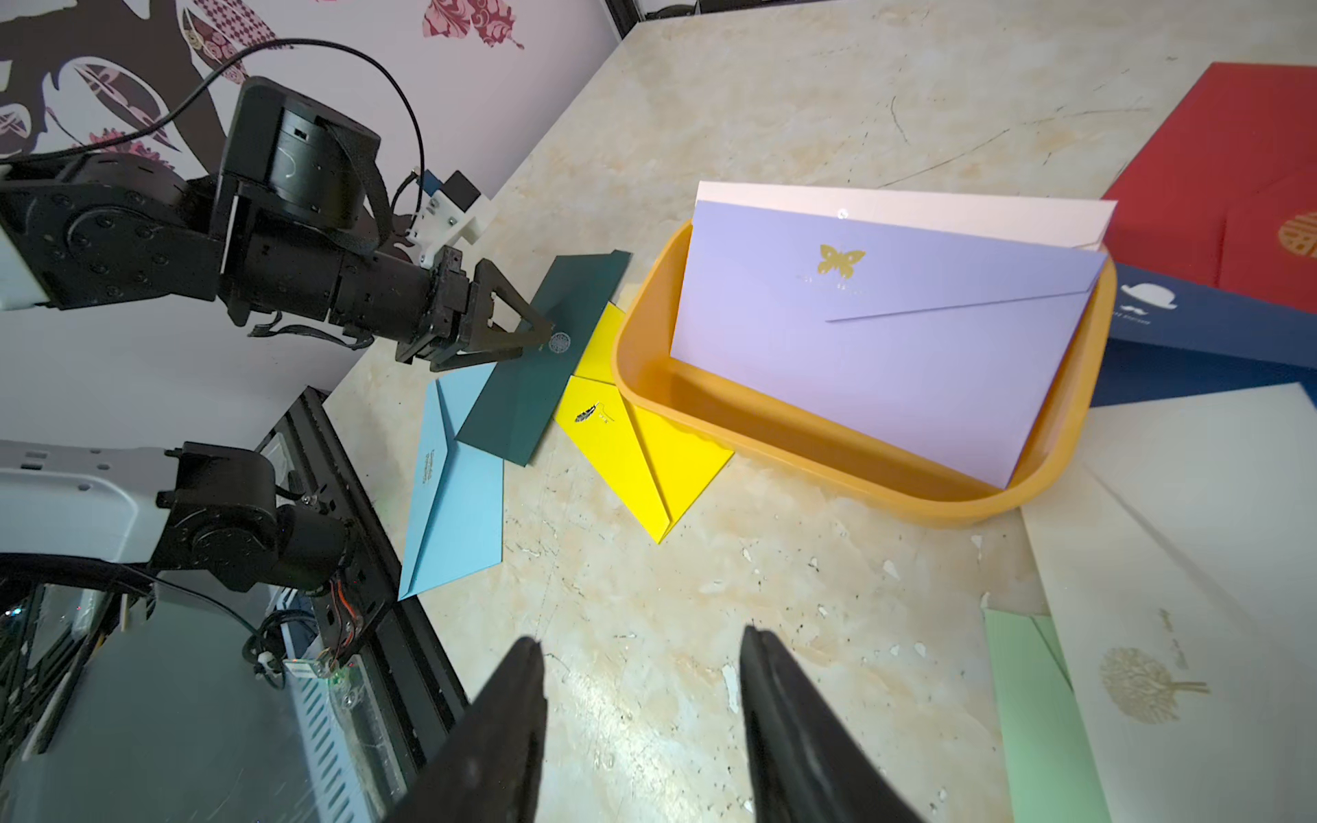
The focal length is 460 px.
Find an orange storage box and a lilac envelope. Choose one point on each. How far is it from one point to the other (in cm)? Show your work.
Orange storage box: pixel (844, 447), depth ≈ 28.4 cm
Lilac envelope: pixel (916, 350), depth ≈ 25.2 cm
Gap in the image plane ≈ 5.9 cm
Depth gap = 28.4 - 25.2 = 3.2 cm
Total distance = sqrt(gap in the image plane^2 + depth gap^2) = sqrt(5.9^2 + 3.2^2) = 6.7 cm
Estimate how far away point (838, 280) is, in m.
0.273
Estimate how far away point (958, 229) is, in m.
0.234
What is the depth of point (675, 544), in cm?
30.9
